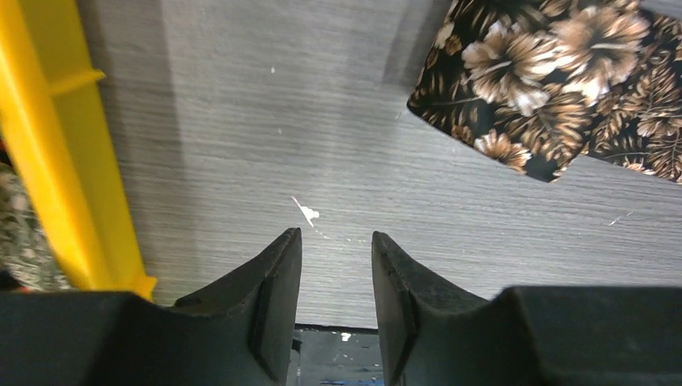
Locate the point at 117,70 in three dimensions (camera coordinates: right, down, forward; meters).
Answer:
(-0.103, -0.058, 0.159)

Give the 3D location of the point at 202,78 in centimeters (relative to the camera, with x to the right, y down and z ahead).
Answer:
(-6.5, -5.5, 16.3)

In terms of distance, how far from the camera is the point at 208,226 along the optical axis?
0.682 ft

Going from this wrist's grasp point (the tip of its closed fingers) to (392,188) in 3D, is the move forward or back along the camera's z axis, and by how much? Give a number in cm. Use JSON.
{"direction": "forward", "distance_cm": 5.0}

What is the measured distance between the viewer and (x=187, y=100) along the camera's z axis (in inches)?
6.62

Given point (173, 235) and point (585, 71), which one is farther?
point (173, 235)

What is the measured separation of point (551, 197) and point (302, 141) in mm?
151

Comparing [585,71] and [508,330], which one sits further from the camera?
[585,71]

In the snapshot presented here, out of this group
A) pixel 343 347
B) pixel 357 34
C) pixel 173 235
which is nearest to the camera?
pixel 357 34

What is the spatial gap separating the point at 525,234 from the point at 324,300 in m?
0.140

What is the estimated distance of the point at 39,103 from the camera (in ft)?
0.359

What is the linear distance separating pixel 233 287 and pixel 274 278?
0.012m

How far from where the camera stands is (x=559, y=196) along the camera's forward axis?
207 mm

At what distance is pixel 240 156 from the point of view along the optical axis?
0.185 metres

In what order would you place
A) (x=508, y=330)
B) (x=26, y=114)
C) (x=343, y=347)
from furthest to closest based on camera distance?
(x=343, y=347) > (x=26, y=114) > (x=508, y=330)

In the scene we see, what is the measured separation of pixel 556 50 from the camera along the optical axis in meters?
0.110

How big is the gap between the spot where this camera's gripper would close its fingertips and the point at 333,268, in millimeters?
86

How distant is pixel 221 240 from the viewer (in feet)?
0.700

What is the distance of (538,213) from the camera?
212mm

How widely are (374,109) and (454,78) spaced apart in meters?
0.050

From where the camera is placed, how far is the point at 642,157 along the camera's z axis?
7.29 inches

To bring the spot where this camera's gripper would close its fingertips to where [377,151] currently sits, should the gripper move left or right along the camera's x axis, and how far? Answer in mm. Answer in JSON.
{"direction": "right", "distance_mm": 22}

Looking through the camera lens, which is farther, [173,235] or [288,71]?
[173,235]

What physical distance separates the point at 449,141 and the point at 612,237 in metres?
0.138

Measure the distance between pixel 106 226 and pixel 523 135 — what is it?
0.618ft

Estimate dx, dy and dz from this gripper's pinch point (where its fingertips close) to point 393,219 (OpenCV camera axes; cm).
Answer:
(3.4, -0.3, 6.1)

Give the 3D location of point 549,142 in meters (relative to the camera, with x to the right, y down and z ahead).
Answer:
(0.074, -0.019, 0.122)
